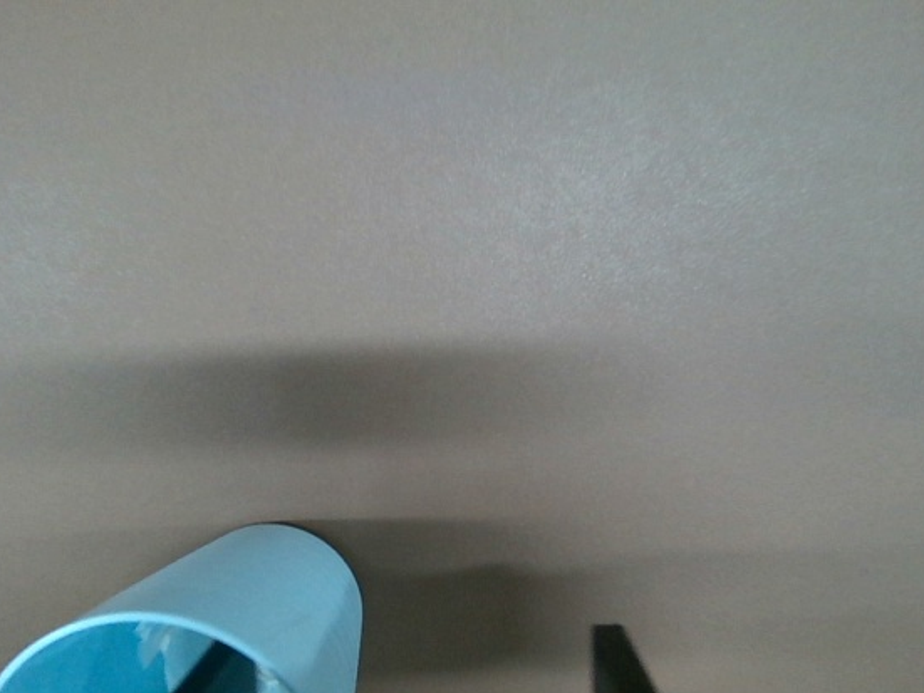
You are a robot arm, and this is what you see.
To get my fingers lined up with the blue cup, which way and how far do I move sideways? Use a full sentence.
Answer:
To be in line with the blue cup, the fingertips should slide 1.5 in to the left.
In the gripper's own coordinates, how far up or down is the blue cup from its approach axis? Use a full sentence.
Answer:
To bring the jaws onto the blue cup vertically in the wrist view, the gripper should travel 0.6 in up.
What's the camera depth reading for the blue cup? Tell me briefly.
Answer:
The depth at the blue cup is 6.3 in.
